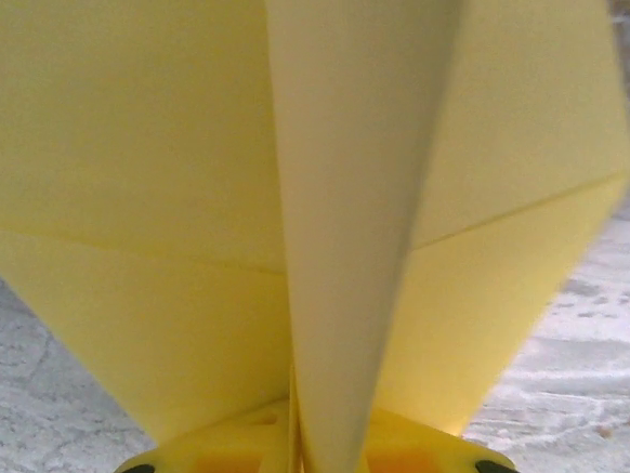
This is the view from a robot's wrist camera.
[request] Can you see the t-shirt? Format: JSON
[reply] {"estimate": false}
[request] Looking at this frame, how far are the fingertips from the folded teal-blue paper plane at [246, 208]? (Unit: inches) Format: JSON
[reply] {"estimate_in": null}
